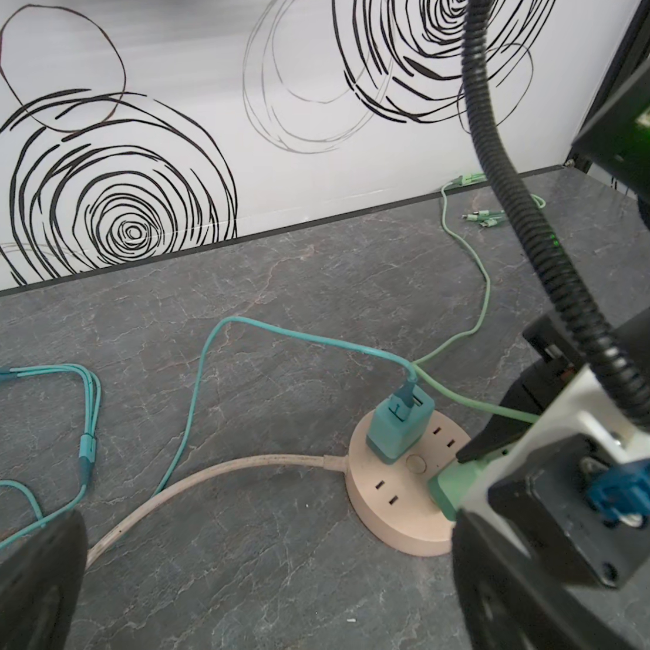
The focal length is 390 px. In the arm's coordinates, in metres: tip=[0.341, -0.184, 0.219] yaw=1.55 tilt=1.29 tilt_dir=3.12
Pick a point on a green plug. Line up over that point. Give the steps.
Green plug: at (450, 484)
Going straight down, the gripper lands: below the picture
Gap right in the picture ≈ 0.113 m
Gap up in the picture ≈ 0.072 m
Picture right, in the arm's axes = (cos(yaw), sin(yaw)) = (cos(1.55), sin(1.55)) = (0.021, 1.000)
Picture up, in the arm's axes = (-sin(yaw), cos(yaw)) = (-1.000, 0.021)
Move = gap right × picture right + gap up × picture up = 0.113 × (0.021, 1.000) + 0.072 × (-1.000, 0.021) = (-0.070, 0.115) m
Target = tip + move = (0.341, -0.184) + (-0.070, 0.115) = (0.271, -0.069) m
Distance to move = √((-0.070)² + 0.115²) = 0.135 m
Lined up to begin with (within 0.02 m)? 0.135 ≥ 0.02, so no
